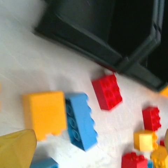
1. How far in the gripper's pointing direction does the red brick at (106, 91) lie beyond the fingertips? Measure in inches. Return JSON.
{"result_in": 4.0}
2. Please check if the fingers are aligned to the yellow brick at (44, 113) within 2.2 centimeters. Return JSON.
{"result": false}
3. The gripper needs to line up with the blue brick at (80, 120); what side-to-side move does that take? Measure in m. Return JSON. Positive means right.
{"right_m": -0.021}
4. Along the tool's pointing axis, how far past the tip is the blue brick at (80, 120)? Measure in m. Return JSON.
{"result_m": 0.048}
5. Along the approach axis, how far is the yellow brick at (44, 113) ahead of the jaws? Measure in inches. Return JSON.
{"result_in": 1.2}
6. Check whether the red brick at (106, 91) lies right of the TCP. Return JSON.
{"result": true}
